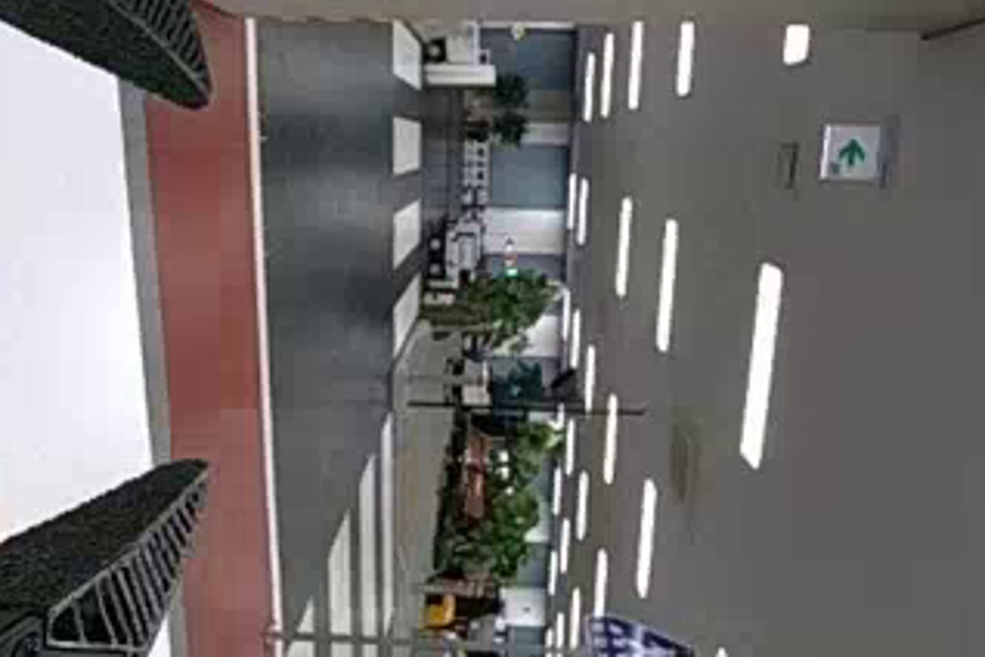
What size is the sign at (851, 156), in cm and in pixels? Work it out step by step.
Actual size: about 23.1 cm
Endpoints: (851, 125), (851, 181)
Size in the image = 181 - 125 = 56 px
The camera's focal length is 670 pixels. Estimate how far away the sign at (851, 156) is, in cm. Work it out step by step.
Distance from the camera = focal length * actual size / size in the image = 670 * 23.1 / 56 = 276.4 cm
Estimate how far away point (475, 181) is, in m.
13.23
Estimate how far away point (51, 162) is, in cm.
38.6
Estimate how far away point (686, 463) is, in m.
5.70
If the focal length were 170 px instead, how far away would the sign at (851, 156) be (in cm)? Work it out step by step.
Distance from the camera = focal length * actual size / size in the image = 170 * 23.1 / 56 = 70.1 cm
